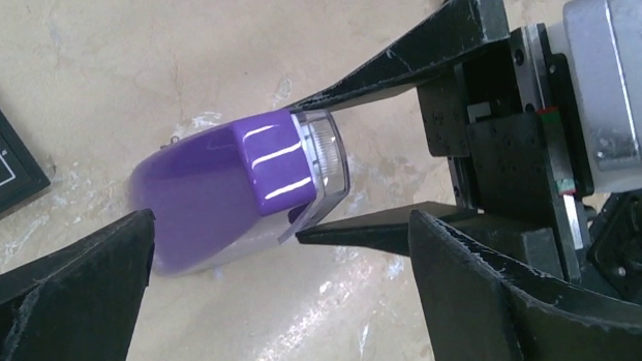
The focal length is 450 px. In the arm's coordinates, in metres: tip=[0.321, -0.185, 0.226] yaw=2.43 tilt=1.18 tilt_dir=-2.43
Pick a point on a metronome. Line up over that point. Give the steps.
Metronome: at (220, 191)
Where the gripper would land: (252, 232)
Gap right in the image: about -0.014 m
Gap up in the image: about 0.016 m
Image right, in the arm's axes = (cos(yaw), sin(yaw)) = (cos(2.43), sin(2.43)) = (-0.757, 0.653)
Image up, in the arm's axes = (-sin(yaw), cos(yaw)) = (-0.653, -0.757)
Move = gap right * image right + gap up * image up = -0.014 * (-0.757, 0.653) + 0.016 * (-0.653, -0.757) = (0.000, -0.021) m
New position = tip + move = (0.321, -0.185) + (0.000, -0.021) = (0.321, -0.206) m
Length of the move = sqrt(0.000^2 + (-0.021)^2) = 0.021 m
Lined up before the move (within 0.02 m)? 0.021 >= 0.02, so no
